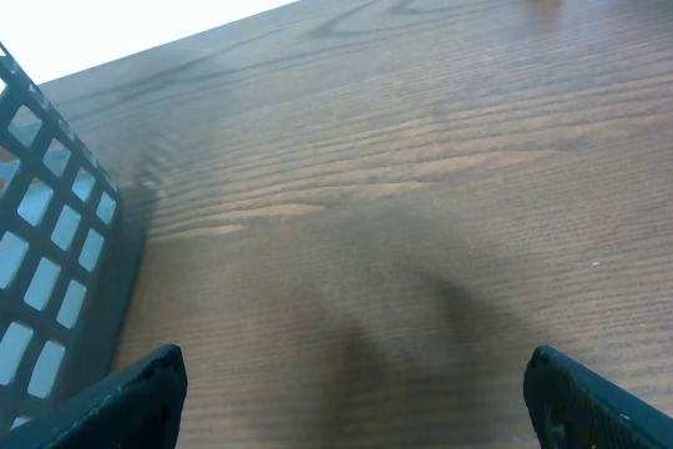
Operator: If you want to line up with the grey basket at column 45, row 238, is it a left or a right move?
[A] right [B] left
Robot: [B] left
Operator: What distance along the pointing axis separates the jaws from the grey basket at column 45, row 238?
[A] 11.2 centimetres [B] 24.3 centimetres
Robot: [A] 11.2 centimetres
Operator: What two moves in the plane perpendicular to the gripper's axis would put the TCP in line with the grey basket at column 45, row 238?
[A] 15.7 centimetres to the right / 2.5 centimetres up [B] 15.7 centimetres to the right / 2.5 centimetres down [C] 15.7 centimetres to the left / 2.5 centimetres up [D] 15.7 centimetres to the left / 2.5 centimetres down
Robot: [D] 15.7 centimetres to the left / 2.5 centimetres down
